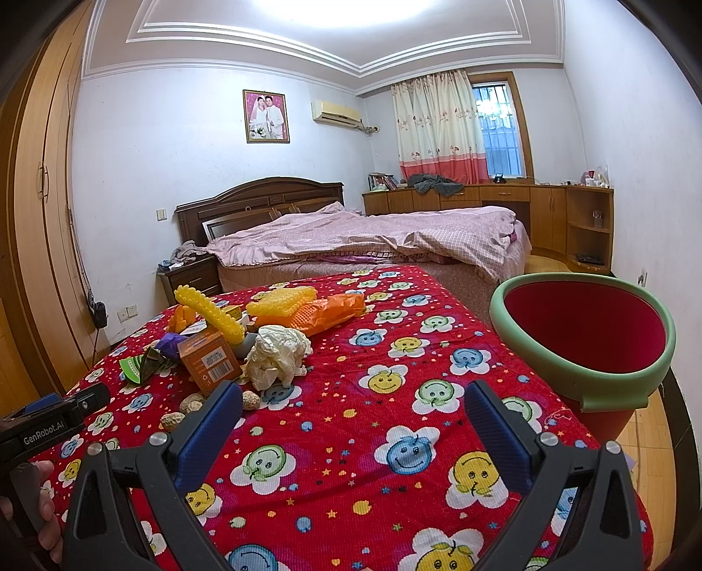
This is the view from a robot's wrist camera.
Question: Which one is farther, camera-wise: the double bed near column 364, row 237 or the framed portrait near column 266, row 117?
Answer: That would be the framed portrait.

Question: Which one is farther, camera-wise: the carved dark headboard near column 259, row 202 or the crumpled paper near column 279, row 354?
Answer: That would be the carved dark headboard.

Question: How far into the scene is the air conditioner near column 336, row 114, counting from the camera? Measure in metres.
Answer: About 2.858 metres.

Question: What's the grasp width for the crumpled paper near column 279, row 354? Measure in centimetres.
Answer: roughly 5.1 centimetres

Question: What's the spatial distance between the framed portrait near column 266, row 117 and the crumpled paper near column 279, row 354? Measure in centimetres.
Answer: Close to 304.2 centimetres.

